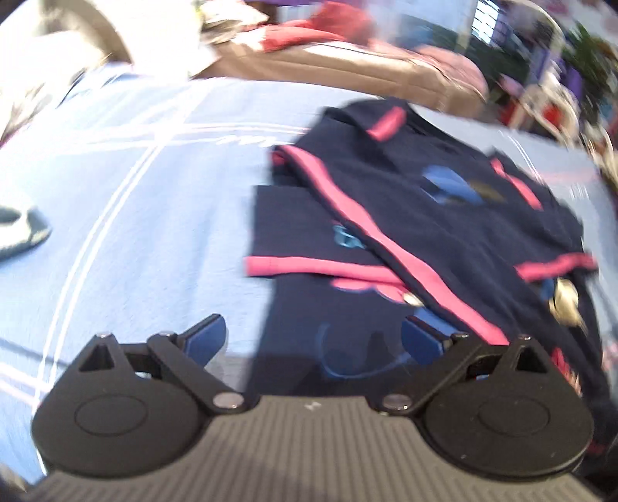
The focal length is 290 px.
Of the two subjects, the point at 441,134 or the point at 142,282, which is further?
the point at 441,134

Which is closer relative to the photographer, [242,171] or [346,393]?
[346,393]

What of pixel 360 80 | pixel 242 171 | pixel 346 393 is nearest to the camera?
pixel 346 393

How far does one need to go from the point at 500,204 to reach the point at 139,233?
0.397 m

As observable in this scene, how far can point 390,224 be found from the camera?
0.259 metres

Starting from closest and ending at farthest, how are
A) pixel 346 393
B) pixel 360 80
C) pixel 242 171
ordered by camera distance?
1. pixel 346 393
2. pixel 242 171
3. pixel 360 80

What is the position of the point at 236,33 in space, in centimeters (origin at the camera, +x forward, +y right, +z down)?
(90.0, -31.2, -88.3)

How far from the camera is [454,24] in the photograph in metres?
2.451

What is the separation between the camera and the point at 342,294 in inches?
8.09

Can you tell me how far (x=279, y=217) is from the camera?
9.54 inches

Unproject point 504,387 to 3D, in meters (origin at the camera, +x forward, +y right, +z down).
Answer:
(0.057, 0.051, 0.037)

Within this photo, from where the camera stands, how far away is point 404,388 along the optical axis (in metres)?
0.066

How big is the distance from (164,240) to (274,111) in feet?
0.879

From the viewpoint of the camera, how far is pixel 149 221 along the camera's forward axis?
0.225 meters

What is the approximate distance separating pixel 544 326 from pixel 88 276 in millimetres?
394

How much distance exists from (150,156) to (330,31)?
1201 millimetres

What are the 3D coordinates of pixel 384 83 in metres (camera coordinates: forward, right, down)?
(1.038, 0.305, -0.697)

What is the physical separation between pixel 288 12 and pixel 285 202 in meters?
2.108

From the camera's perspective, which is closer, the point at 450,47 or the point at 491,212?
the point at 491,212

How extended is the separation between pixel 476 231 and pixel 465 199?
0.062 metres

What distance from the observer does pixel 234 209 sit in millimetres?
250

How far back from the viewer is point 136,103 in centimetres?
37.5

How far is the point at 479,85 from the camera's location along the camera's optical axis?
105.0 cm
